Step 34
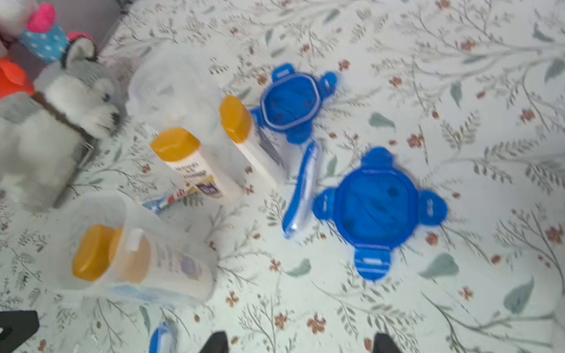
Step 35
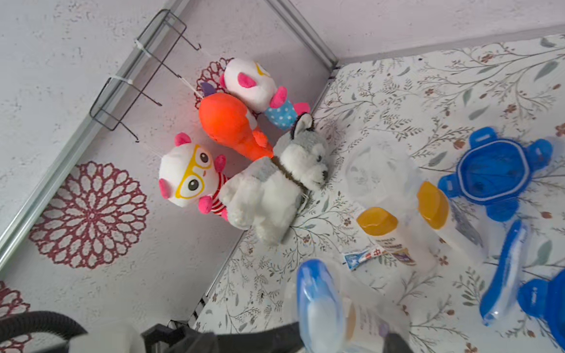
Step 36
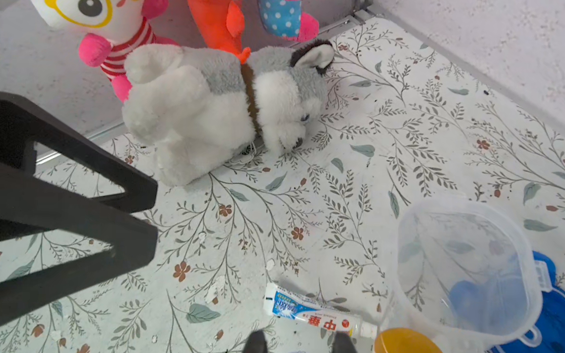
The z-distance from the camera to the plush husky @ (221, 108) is 359 mm.
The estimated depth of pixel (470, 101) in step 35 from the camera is 471 mm.
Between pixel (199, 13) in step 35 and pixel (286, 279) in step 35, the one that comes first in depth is pixel (286, 279) in step 35.
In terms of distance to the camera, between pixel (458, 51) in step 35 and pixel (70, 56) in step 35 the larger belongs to pixel (70, 56) in step 35.
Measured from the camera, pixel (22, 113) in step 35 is 606 mm away.
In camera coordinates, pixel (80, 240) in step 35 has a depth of 691 mm.
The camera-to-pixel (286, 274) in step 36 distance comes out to 335 mm.
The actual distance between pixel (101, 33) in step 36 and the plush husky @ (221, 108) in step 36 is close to 164 mm.
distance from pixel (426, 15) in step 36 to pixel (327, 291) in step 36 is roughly 454 mm
